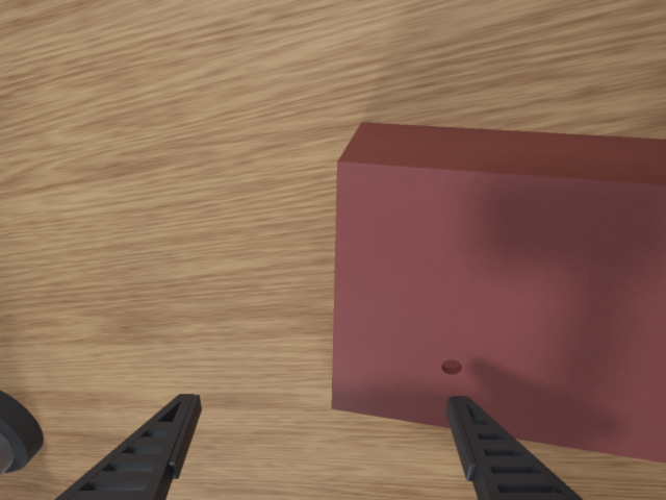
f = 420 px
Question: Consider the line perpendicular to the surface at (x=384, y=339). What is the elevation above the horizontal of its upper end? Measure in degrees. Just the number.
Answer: 90

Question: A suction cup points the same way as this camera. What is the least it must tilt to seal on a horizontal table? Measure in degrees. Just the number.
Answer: 30

